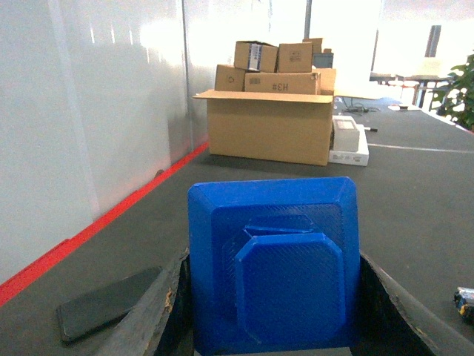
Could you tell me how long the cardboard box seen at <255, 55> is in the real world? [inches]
6.1 in
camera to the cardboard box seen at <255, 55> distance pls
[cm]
109.8 cm
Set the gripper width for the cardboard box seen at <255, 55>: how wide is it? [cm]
10.2 cm
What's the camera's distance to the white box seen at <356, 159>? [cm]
111.2 cm
